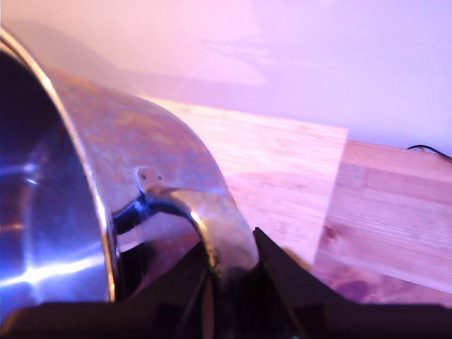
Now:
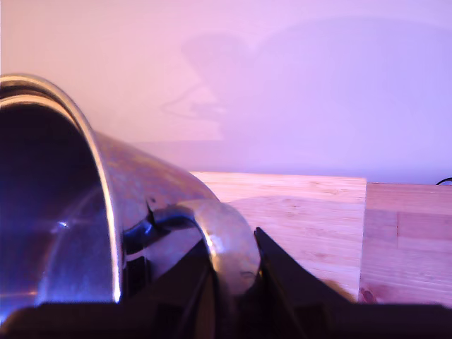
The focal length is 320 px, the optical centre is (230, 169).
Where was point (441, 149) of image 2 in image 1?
[416, 117]
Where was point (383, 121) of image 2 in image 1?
[373, 84]
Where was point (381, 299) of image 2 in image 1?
[341, 236]
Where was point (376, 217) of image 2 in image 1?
[348, 170]
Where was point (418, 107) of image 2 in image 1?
[405, 76]
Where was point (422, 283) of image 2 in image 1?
[376, 227]
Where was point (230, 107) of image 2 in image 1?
[235, 50]
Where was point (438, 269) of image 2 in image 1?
[392, 217]
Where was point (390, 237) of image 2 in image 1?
[357, 188]
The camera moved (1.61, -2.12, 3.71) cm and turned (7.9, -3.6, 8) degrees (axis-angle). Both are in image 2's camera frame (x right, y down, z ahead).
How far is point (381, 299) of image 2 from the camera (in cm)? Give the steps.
Match in image 1: (341, 236)
Lens distortion: small
With the camera's turn undone = (341, 236) rotated by (-7.9, 3.6, -8) degrees = (381, 267)
Parallax in y = 267 - 299 = -32 px
Pixels from centre = 267 - 169 = 98 px
Depth = (focal length × move down - pixels from centre × move ahead) / parallax = (320 × (-2.12) - 98 × 3.71) / (-32) = (-678.4 - 363.58) / (-32) = -1041.98 / (-32) = 32.6 cm
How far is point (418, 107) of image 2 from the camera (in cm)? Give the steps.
Match in image 1: (405, 76)
Lens distortion: small
With the camera's turn undone = (405, 76) rotated by (-7.9, 3.6, -8) degrees = (413, 95)
Parallax in y = 95 - 107 = -12 px
Pixels from centre = 95 - 169 = -74 px
Depth = (focal length × move down - pixels from centre × move ahead) / parallax = (320 × (-2.12) - (-74) × 3.71) / (-12) = (-678.4 - (-274.54)) / (-12) = -403.86 / (-12) = 33.7 cm
